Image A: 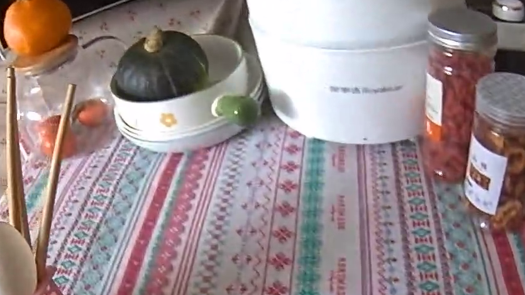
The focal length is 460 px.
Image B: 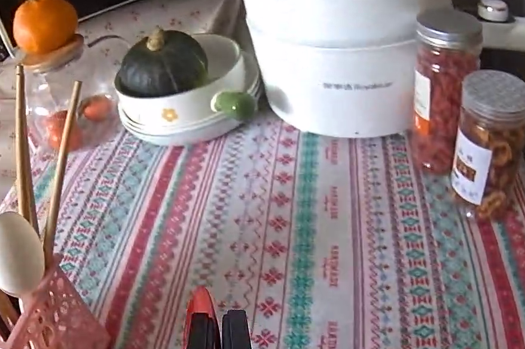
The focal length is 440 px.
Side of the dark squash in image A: left.
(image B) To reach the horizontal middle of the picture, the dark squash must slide right.
